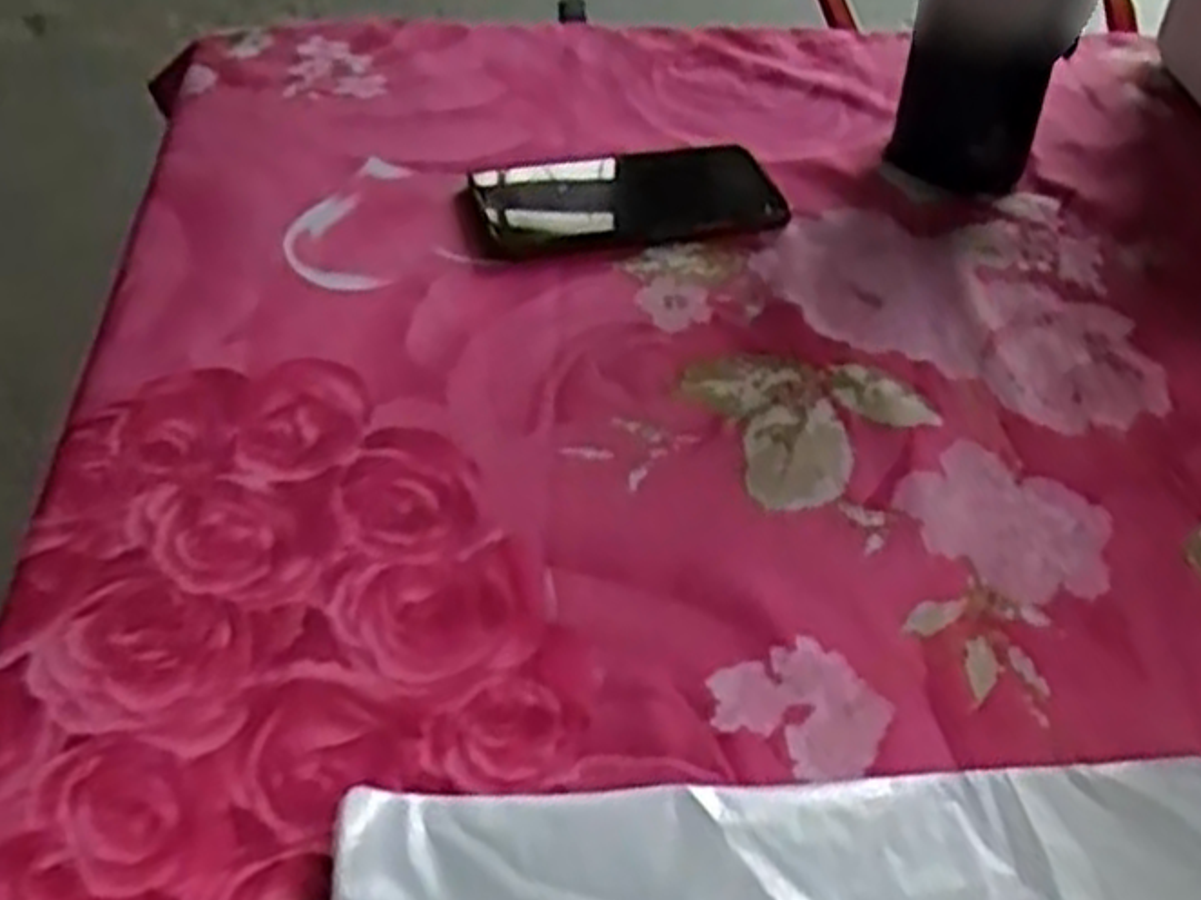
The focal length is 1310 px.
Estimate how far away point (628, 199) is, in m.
0.70
